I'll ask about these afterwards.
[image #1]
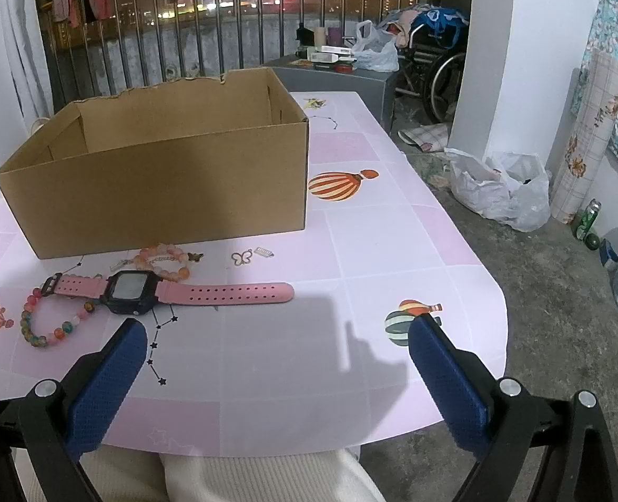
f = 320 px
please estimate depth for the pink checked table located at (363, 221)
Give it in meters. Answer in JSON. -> {"estimate_m": 0.329}
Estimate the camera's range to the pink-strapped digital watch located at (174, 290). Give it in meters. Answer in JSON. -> {"estimate_m": 0.247}
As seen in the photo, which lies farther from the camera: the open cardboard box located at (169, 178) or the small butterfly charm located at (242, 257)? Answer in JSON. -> {"estimate": "small butterfly charm"}
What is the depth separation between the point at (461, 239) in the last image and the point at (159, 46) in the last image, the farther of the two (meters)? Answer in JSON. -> {"estimate_m": 1.498}
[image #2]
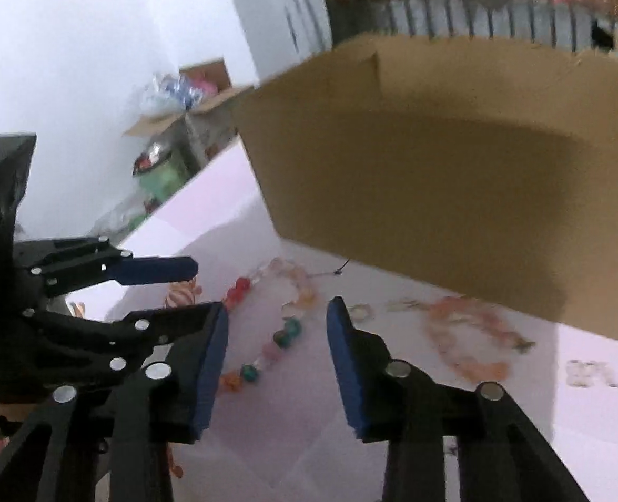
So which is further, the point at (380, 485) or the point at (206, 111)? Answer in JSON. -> {"estimate": "point at (206, 111)"}
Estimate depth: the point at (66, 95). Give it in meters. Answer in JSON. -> {"estimate_m": 1.003}
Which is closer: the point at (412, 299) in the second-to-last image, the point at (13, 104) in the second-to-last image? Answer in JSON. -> {"estimate": "point at (412, 299) in the second-to-last image"}
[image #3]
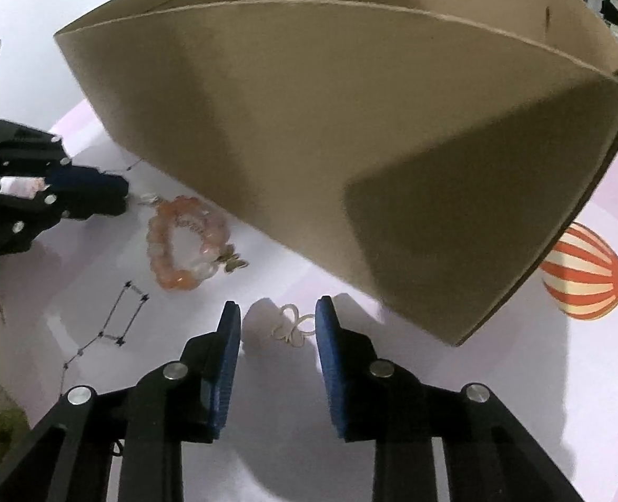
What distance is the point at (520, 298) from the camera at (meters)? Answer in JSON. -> {"estimate_m": 0.123}
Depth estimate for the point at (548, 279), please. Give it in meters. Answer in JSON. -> {"estimate_m": 0.125}
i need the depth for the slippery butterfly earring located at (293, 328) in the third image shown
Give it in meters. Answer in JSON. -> {"estimate_m": 0.131}
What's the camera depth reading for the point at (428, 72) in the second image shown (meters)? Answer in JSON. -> {"estimate_m": 0.287}
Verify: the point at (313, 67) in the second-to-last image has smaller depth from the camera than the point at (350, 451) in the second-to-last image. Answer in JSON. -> {"estimate": false}
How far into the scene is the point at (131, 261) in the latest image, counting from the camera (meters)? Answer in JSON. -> {"estimate_m": 0.160}
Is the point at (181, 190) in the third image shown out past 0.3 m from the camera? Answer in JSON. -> {"estimate": false}
